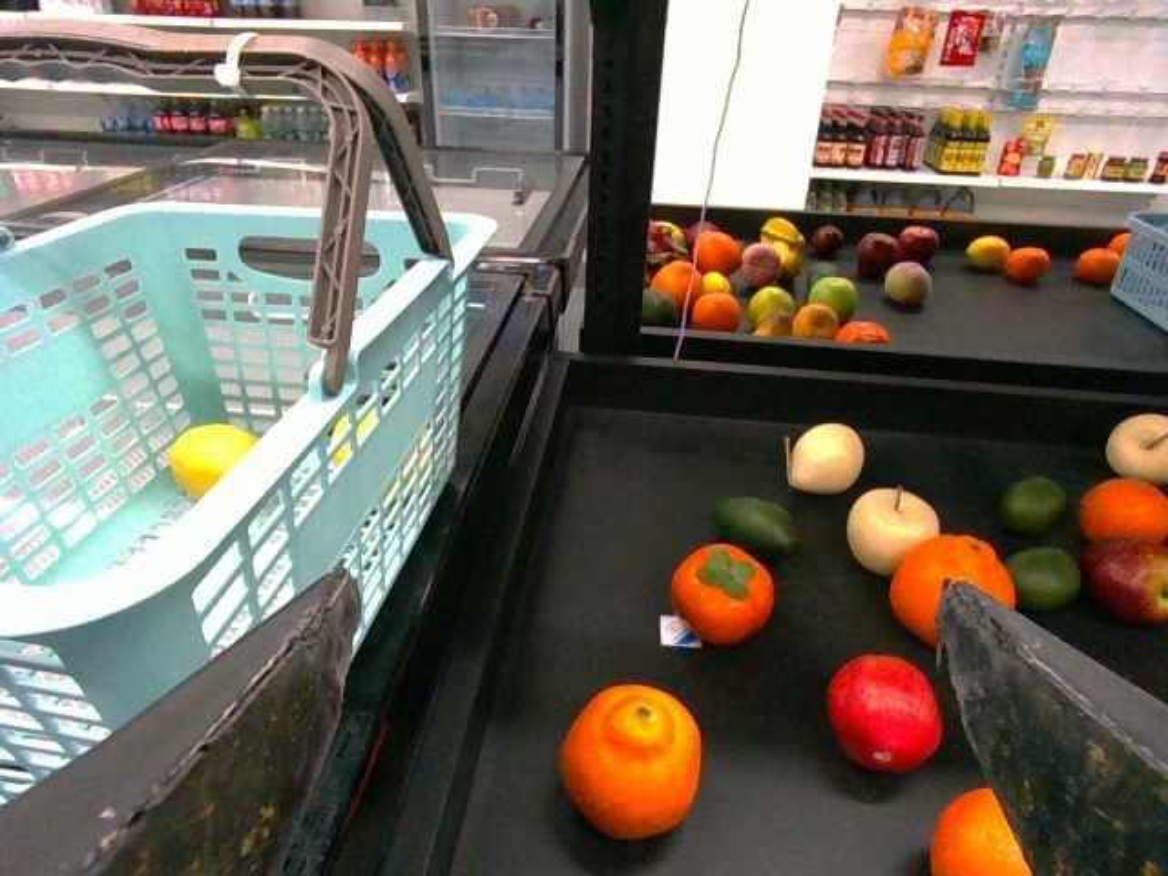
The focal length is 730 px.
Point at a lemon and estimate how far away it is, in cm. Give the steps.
Pixel: (208, 458)
Edges: (177, 481), (232, 425)
Size in pixels = sqrt((232 - 177)^2 + (481 - 425)^2) = 78 px
Physical size ≈ 5.2 cm
Depth = focal length * physical size / size in pixels = 730 * 5.2 / 78 = 48.7 cm
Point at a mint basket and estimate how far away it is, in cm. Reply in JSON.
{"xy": [112, 583], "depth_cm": 18.6}
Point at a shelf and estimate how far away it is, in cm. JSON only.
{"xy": [584, 603], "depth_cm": 66.4}
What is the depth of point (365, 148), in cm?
27.6
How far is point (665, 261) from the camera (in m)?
1.369
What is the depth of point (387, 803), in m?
0.387
